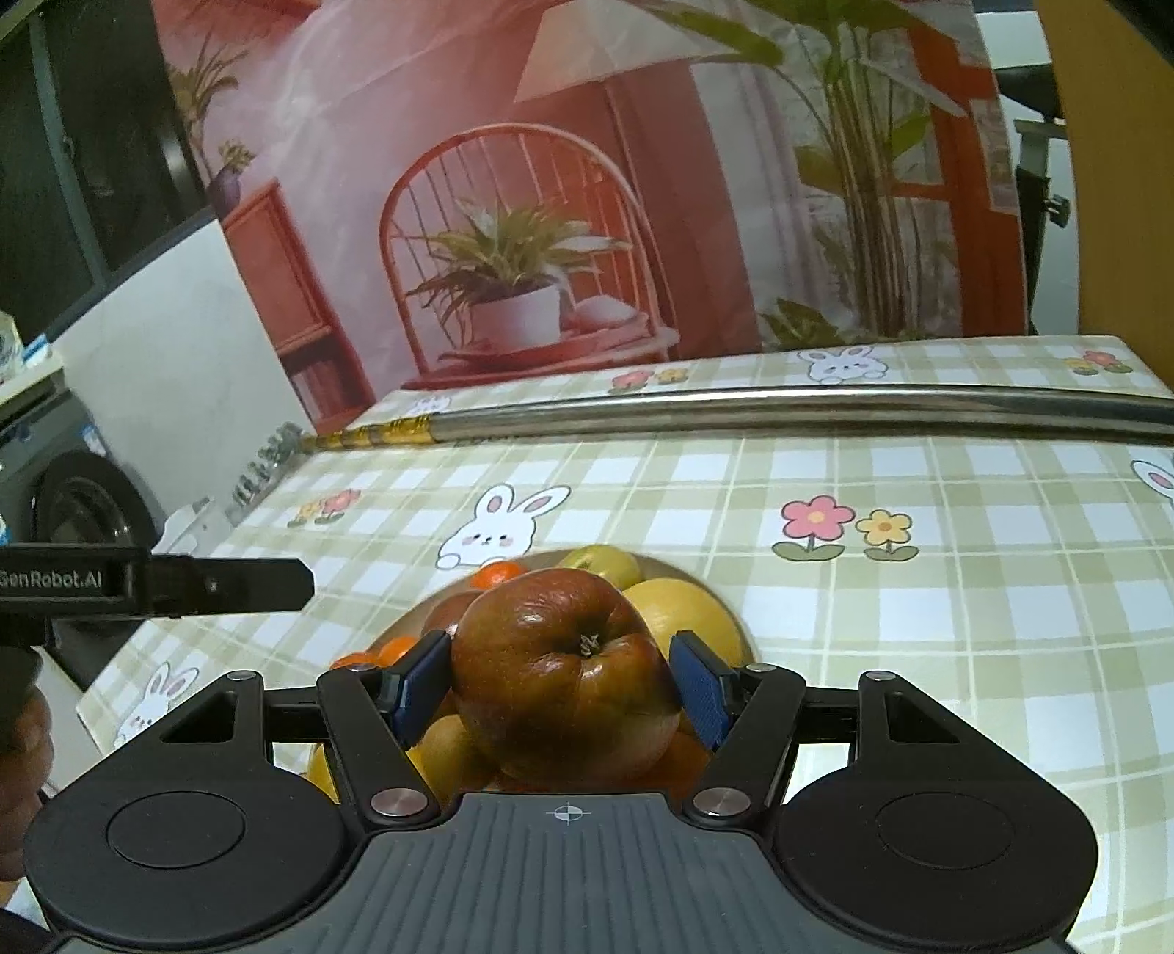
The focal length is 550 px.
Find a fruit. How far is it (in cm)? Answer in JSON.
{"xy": [564, 687], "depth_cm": 11.3}
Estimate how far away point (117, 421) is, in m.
1.171
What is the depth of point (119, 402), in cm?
115.2
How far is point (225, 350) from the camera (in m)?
1.199
